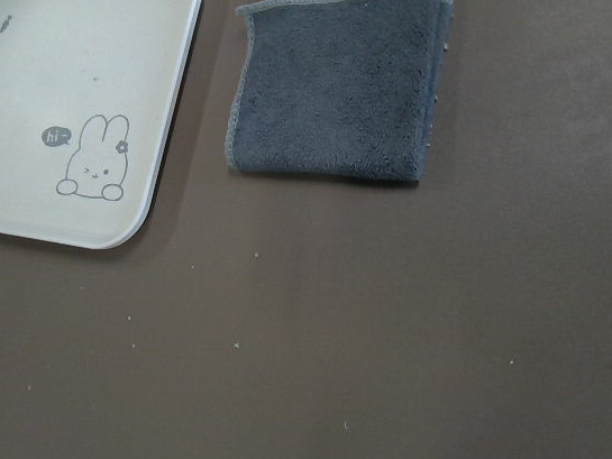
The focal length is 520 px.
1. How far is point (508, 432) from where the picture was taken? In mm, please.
250 millimetres
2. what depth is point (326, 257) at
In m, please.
0.304 metres
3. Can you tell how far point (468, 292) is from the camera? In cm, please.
27.3 centimetres
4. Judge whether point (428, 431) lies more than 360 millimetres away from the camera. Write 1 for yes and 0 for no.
0
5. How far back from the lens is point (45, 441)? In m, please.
0.337 metres
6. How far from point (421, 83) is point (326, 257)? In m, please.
0.113 metres
